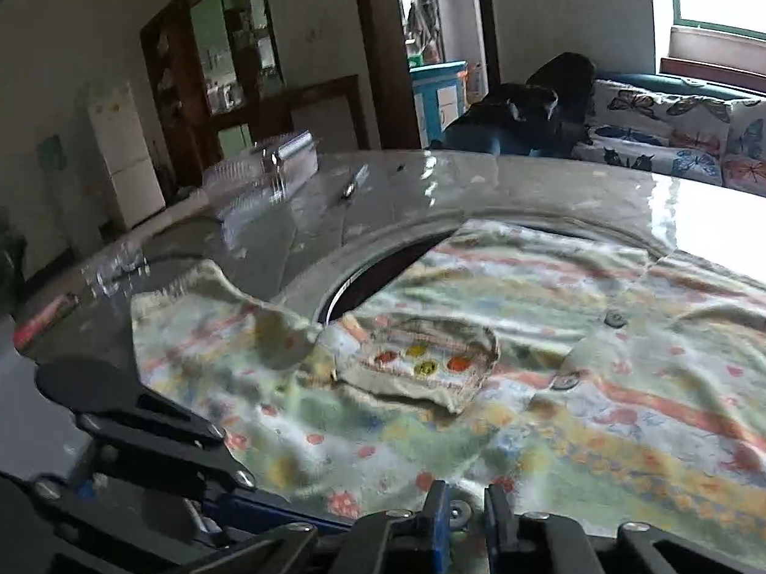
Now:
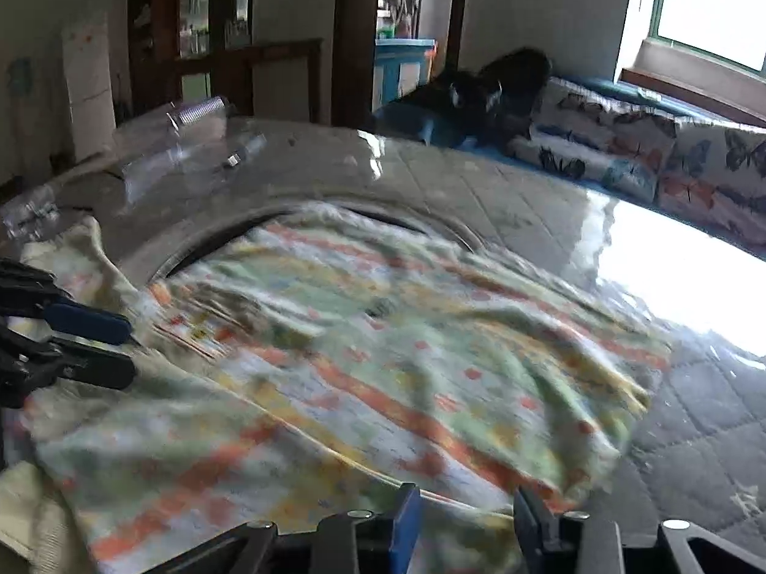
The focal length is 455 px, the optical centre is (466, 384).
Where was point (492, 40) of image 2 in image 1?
[530, 50]
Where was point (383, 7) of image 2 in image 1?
[406, 35]
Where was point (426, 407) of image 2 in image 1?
[715, 408]
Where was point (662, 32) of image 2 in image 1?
[685, 16]
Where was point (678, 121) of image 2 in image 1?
[728, 103]
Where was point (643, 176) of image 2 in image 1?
[708, 163]
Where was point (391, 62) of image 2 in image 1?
[427, 88]
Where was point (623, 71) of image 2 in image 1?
[662, 61]
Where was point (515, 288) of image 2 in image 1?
[720, 286]
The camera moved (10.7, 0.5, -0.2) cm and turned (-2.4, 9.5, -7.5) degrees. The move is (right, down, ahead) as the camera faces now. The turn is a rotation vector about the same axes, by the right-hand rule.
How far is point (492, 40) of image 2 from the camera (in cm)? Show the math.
Match in image 1: (530, 50)
Lens distortion: too large to triangulate
Depth ≈ 169.6 cm
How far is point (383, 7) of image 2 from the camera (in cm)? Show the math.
Match in image 1: (406, 35)
Lens distortion: too large to triangulate
Depth ≈ 275.0 cm
